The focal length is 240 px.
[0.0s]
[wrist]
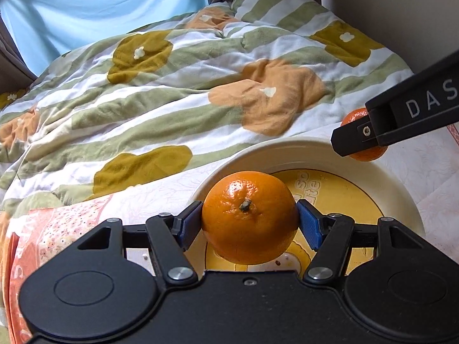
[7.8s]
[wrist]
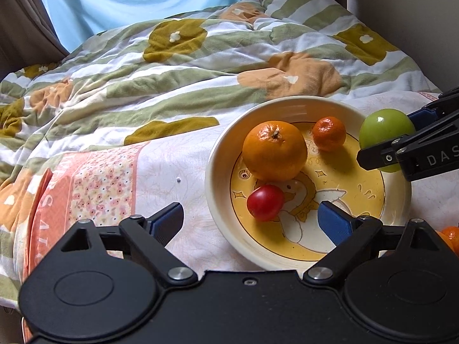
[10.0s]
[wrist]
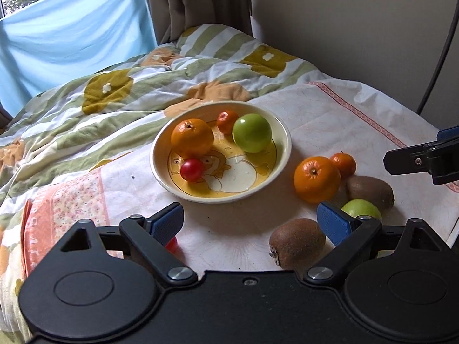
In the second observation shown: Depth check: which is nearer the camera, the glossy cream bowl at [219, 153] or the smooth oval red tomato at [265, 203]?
the smooth oval red tomato
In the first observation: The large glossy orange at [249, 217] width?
approximately 54 mm
